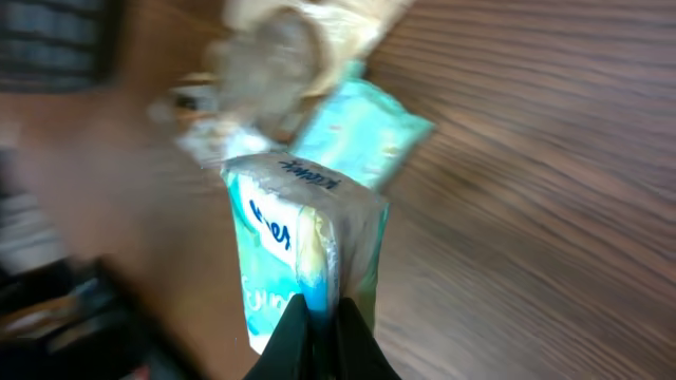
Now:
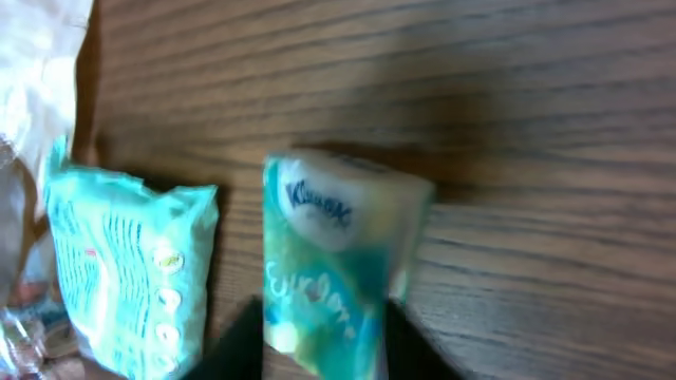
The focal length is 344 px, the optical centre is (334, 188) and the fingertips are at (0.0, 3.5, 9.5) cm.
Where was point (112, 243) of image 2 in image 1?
[360, 127]
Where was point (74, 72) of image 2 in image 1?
[379, 24]
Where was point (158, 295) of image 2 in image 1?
[365, 165]
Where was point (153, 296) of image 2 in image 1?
[363, 165]
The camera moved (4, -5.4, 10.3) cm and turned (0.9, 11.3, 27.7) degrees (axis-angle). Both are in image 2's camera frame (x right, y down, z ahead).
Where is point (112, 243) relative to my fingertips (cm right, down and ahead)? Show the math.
Same point in image 1: (360, 127)
Lens distortion: small
Without the rotation = (360, 127) rotated by (-0.9, -11.3, -27.7) degrees = (264, 143)
Shift in x = 264 − 112 = 152 px
Pixels from centre = 264 − 334 = -70 px
Depth = (focal length × move right − pixels from centre × move ahead) / shift = (344 × 4 − (-70) × 10.3) / 152 = (1376 − (-721)) / 152 = 2097 / 152 = 13.8 cm
Right of the camera = (x − centre x) × depth / focal length = (112 − 334) × 13.8 / 344 = -8.9 cm
Down from the camera = (y − centre y) × depth / focal length = (243 − 188) × 13.8 / 344 = 2.2 cm
From the fingertips = (right, down, depth) − fingertips = (-8.9, 2.2, 13.8) − (0.0, 3.5, 9.5) = (-8.9, -1.3, 4.3) cm
Would closing now pinch that exact spot? no
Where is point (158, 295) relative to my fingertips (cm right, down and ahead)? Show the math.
Same point in image 1: (365, 165)
Lens distortion: small
Without the rotation = (365, 165) rotated by (-0.9, -11.3, -27.7) degrees = (287, 175)
Shift in x = 287 − 158 = 129 px
Pixels from centre = 287 − 334 = -47 px
Depth = (focal length × move right − pixels from centre × move ahead) / shift = (344 × 4 − (-47) × 10.3) / 129 = (1376 − (-484.1)) / 129 = 1860.1 / 129 = 14.4 cm
Right of the camera = (x − centre x) × depth / focal length = (158 − 334) × 14.4 / 344 = -7.4 cm
Down from the camera = (y − centre y) × depth / focal length = (295 − 188) × 14.4 / 344 = 4.5 cm
From the fingertips = (right, down, depth) − fingertips = (-7.4, 4.5, 14.4) − (0.0, 3.5, 9.5) = (-7.4, 1.0, 4.9) cm
Would closing now pinch that exact spot? no
